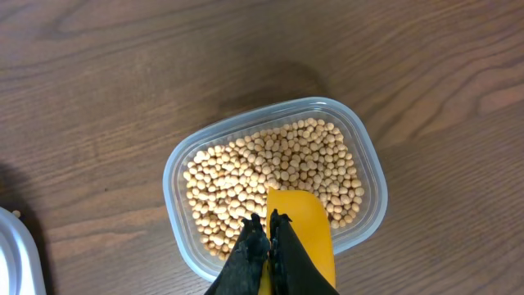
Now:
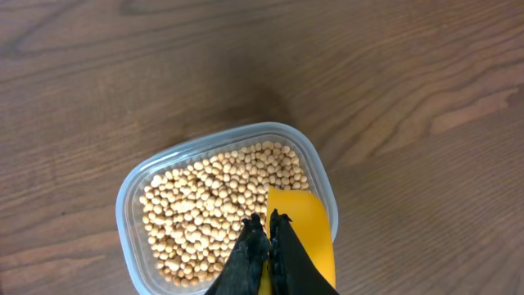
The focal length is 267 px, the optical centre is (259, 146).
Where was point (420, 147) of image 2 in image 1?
[466, 127]
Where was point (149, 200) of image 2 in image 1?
[192, 176]
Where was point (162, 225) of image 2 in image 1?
[205, 201]
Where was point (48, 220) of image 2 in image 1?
[92, 196]
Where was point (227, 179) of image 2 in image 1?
[269, 155]
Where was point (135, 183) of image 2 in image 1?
[179, 159]
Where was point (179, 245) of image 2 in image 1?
[223, 221]
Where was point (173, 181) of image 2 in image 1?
[215, 157]
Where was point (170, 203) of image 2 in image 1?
[213, 179]
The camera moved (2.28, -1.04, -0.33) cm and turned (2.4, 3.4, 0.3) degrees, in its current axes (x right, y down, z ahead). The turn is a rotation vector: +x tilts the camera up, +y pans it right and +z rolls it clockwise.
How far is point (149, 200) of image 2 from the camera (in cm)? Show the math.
In image 1: (192, 176)
Lens distortion: small
Without the rotation = (192, 176) rotated by (-2.4, -3.4, -0.3) degrees = (175, 188)
Shift in x = 175 − 149 = 26 px
Pixels from centre = 175 − 259 = -84 px
Depth = (focal length × move right − pixels from centre × move ahead) ÷ shift = (267 × 2.28 − (-84) × (-0.33)) ÷ 26 = (608.76 − 27.72) ÷ 26 = 581.04 ÷ 26 = 22.3 cm
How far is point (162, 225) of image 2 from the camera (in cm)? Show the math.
In image 1: (205, 201)
Lens distortion: small
Without the rotation = (205, 201) rotated by (-2.4, -3.4, -0.3) degrees = (188, 214)
Shift in x = 188 − 162 = 26 px
Pixels from centre = 188 − 259 = -71 px
Depth = (focal length × move right − pixels from centre × move ahead) ÷ shift = (267 × 2.28 − (-71) × (-0.33)) ÷ 26 = (608.76 − 23.43) ÷ 26 = 585.33 ÷ 26 = 22.5 cm
